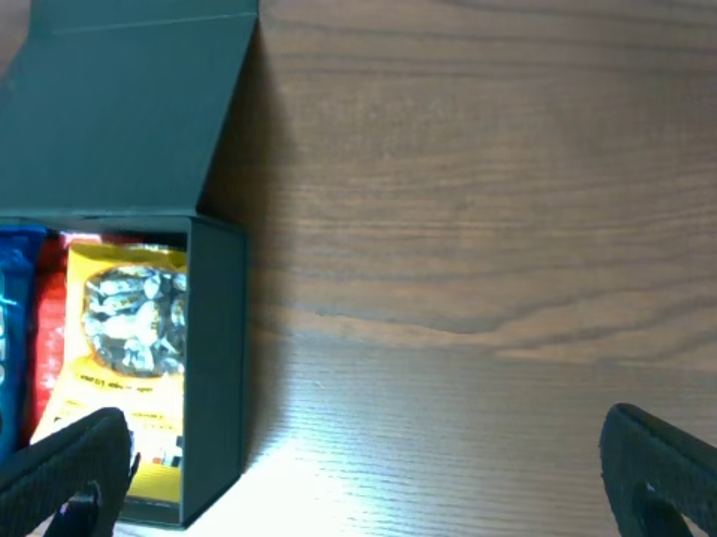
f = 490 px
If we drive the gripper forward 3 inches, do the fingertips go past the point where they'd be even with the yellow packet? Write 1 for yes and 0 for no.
0
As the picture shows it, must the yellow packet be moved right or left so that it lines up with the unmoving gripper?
Right
